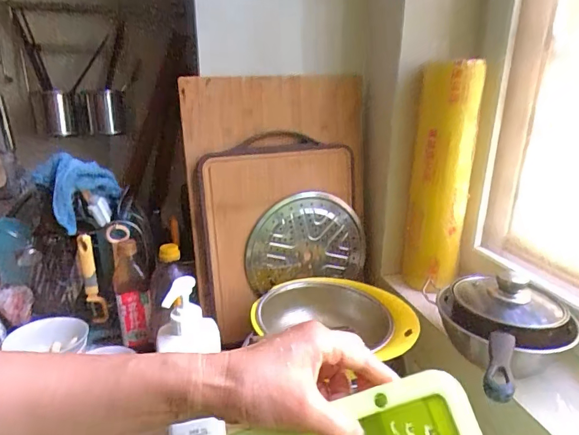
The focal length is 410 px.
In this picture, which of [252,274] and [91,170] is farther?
[252,274]

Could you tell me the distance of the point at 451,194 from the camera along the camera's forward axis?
0.749m

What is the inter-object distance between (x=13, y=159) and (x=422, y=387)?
92.8cm

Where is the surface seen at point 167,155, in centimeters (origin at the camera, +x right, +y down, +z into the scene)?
(-28.3, -14.4, 95.7)

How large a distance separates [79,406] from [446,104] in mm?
650

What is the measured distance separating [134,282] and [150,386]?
1.899ft

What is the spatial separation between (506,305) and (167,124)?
715 millimetres

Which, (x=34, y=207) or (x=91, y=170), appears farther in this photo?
(x=34, y=207)

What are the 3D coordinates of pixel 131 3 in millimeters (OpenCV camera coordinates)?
(-249, -336, 649)

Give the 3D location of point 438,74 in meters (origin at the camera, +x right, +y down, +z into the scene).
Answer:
(0.236, -0.226, 0.653)

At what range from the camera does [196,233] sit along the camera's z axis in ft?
2.608

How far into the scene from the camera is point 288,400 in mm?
264

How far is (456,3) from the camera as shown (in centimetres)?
78.0

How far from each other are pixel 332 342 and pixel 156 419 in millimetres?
135

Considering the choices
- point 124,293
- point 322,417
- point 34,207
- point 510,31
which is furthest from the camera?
point 34,207

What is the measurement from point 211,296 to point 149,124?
395 mm

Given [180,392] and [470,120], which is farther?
[470,120]

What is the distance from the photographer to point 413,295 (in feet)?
2.660

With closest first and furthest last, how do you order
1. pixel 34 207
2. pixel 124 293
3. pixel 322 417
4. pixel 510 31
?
pixel 322 417 → pixel 510 31 → pixel 124 293 → pixel 34 207

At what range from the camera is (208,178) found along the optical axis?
2.381ft

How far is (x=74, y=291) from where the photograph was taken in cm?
84.2

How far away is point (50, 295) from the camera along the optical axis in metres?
0.840

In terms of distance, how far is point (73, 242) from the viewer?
0.794 m
